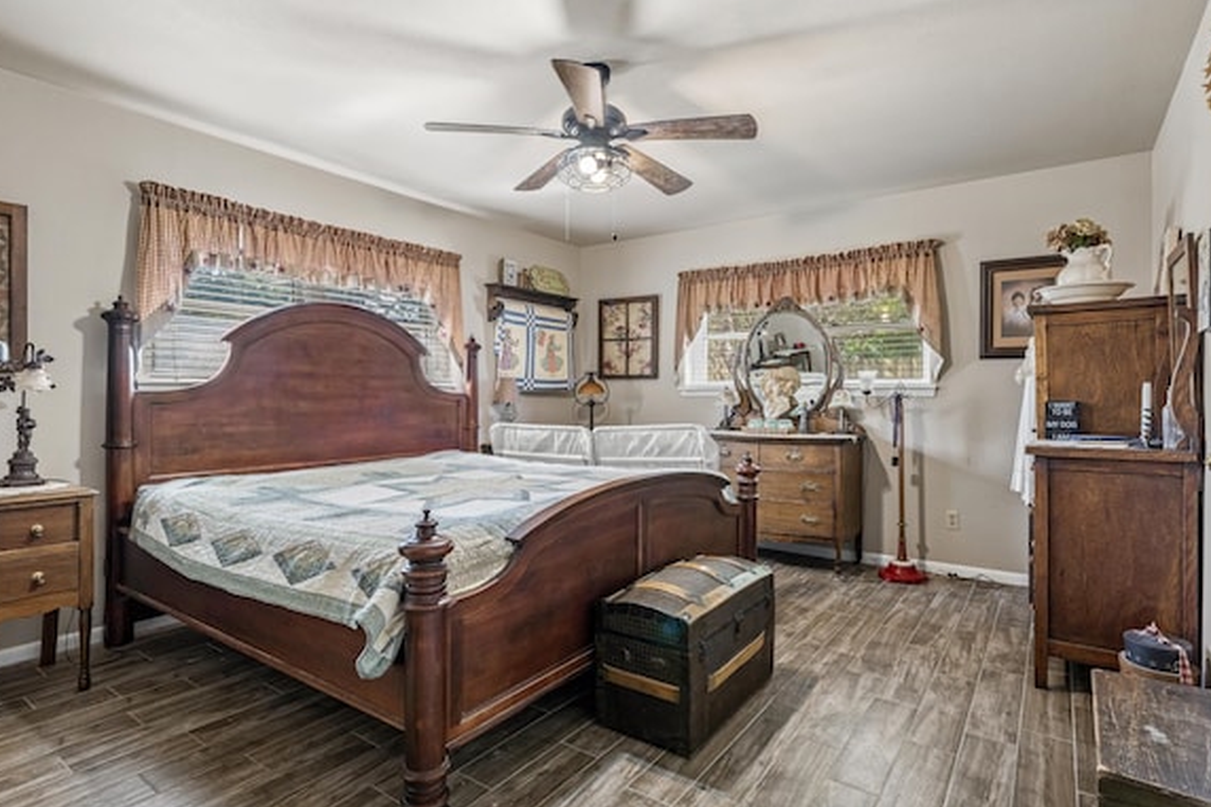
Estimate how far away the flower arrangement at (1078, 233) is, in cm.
283.0
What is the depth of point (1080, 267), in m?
2.812
